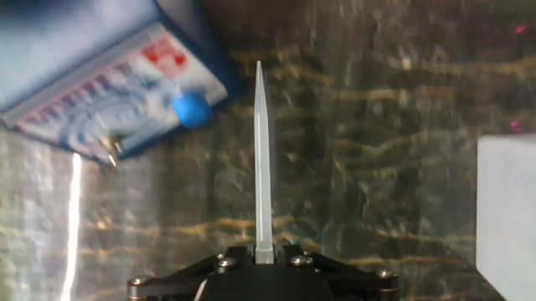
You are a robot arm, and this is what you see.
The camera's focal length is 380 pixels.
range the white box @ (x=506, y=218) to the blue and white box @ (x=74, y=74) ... 295 millimetres.
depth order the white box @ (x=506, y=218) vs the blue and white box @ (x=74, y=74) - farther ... The white box.
